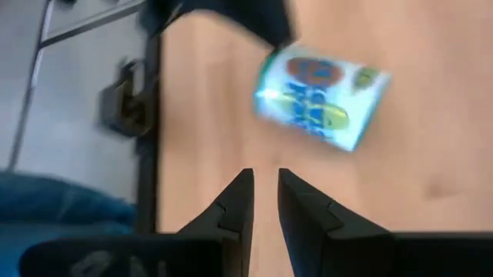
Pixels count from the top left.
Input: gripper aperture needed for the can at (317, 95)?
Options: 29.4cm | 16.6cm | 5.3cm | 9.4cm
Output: 5.3cm
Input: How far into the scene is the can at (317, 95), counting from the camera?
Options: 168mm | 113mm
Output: 168mm
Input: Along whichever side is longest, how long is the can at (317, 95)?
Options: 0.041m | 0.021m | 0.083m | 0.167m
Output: 0.083m
